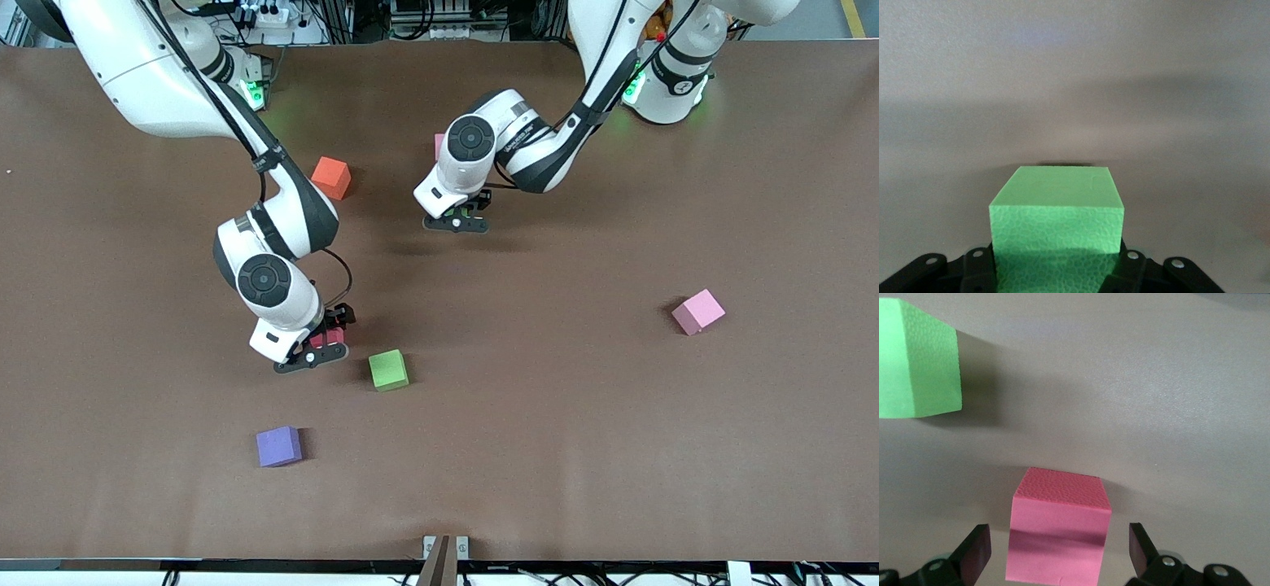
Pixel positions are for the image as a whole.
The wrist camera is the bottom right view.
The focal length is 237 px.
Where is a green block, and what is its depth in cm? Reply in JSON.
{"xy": [919, 361], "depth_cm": 13.0}
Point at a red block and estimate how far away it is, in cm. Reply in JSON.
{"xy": [1059, 533], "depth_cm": 14.5}
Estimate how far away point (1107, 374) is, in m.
0.183
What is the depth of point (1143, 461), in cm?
19.7
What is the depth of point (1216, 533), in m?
0.211
